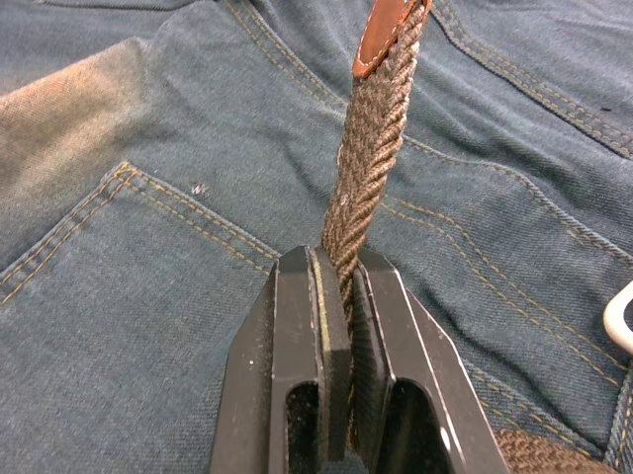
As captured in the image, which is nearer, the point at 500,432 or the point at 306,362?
the point at 306,362

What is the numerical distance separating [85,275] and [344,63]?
150mm

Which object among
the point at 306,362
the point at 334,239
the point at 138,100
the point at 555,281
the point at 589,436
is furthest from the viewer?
the point at 138,100

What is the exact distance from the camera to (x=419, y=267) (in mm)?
140

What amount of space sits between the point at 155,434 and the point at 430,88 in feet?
0.602

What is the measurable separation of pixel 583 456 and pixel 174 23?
258mm

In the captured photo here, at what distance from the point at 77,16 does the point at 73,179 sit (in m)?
0.145

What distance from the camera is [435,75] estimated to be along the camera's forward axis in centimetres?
19.2

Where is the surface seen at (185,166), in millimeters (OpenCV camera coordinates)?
(-56, -29, 167)

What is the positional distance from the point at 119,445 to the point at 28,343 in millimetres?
51

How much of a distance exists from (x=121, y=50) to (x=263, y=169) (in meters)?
0.116

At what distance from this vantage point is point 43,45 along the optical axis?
23.2cm

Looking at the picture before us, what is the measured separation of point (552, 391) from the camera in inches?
4.58

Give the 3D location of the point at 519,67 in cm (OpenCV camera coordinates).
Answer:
(10.5, -8.5, 19.7)

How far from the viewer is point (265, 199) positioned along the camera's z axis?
159 millimetres

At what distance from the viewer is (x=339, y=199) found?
92 mm

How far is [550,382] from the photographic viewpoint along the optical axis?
118 millimetres

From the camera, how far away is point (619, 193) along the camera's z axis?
15.1 centimetres

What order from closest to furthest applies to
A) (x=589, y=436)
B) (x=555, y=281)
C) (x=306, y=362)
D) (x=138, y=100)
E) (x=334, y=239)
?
(x=306, y=362), (x=334, y=239), (x=589, y=436), (x=555, y=281), (x=138, y=100)

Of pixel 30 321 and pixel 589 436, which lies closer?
pixel 589 436

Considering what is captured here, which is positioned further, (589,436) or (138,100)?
(138,100)

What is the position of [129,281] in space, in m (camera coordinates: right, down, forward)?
(-0.069, 0.018, 0.144)

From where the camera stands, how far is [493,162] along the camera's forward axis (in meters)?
0.164
